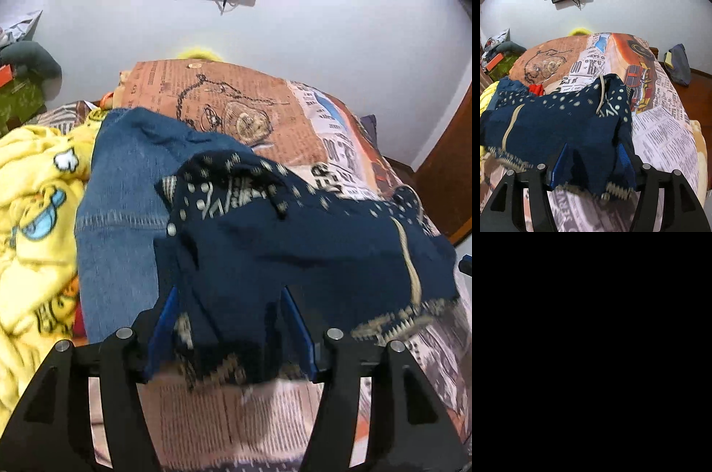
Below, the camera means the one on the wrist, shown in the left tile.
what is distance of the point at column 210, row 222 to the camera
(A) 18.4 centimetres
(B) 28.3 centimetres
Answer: A
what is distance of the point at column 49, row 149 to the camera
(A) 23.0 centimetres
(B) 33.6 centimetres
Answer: A
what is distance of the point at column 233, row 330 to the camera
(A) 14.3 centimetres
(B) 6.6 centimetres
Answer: A
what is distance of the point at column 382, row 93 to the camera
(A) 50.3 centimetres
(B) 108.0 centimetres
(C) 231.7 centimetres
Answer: B
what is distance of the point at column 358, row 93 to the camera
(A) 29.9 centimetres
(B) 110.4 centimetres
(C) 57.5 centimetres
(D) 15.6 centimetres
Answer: B
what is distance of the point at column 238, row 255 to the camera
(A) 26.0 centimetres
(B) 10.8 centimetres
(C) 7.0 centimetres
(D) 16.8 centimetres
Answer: D
